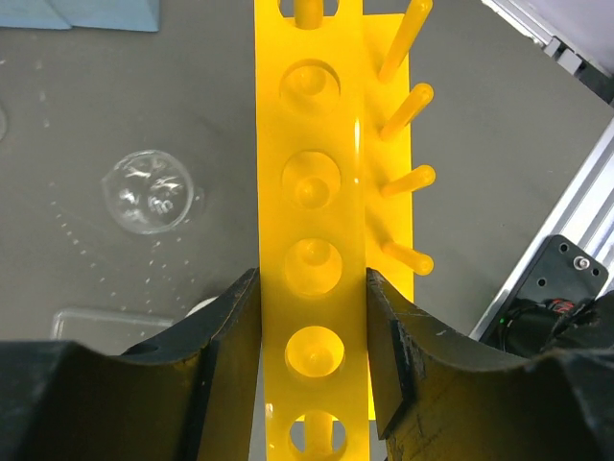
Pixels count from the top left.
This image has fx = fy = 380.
Operator: Which is farther from the spot the photo was taken from, the spot at pixel (498, 295) or the spot at pixel (281, 76)?
Robot: the spot at pixel (498, 295)
Operator: Need the farther of the spot at pixel (54, 280) and the spot at pixel (315, 308) from the camera.
Robot: the spot at pixel (54, 280)
Operator: Depth estimate for the spot at pixel (237, 70), please.
Robot: 33.3 cm
Operator: Please tell me the depth of the spot at pixel (153, 59) as seen from the camera.
Robot: 32.6 cm
Operator: how far away is the spot at pixel (54, 280) from the spot at pixel (427, 22)
Robot: 40.9 cm
